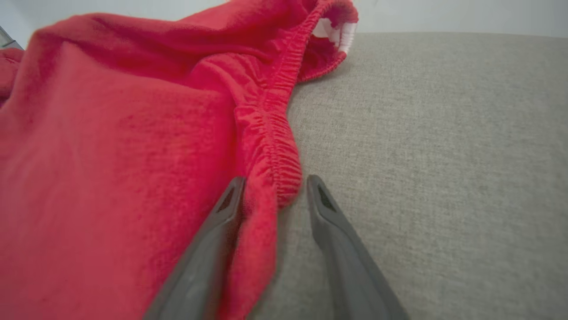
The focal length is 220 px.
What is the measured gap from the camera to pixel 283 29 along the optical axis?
157 mm

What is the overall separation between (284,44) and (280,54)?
0.41 inches

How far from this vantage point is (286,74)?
145 millimetres

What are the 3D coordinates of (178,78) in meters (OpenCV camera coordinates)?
(-0.072, -0.067, 0.142)

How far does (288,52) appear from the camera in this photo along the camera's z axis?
151 mm

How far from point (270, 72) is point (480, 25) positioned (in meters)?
0.39

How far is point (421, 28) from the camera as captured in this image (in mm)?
349

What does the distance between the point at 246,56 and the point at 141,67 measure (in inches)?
2.62

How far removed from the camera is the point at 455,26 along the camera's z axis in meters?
0.33

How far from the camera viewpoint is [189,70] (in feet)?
0.47

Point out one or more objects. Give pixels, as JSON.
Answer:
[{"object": "red cloth", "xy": [111, 155]}]

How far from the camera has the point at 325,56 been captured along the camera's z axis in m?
0.17

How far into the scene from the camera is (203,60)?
0.448 ft

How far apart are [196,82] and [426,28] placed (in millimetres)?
403

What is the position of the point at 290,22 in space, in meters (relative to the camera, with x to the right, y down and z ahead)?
(0.003, -0.115, 0.157)
